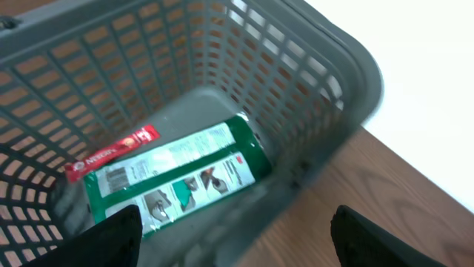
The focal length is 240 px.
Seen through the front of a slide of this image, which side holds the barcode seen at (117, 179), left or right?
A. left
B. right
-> A. left
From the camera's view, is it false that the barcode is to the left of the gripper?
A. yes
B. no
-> B. no
